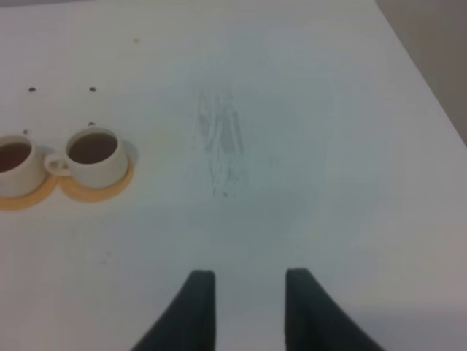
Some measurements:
The along-axis distance from the fingertips to the teacups seen at (x=14, y=167) works out to 10.7 inches.
Aligning the TCP with the teacups seen at (x=14, y=167) requires a shift to the left.
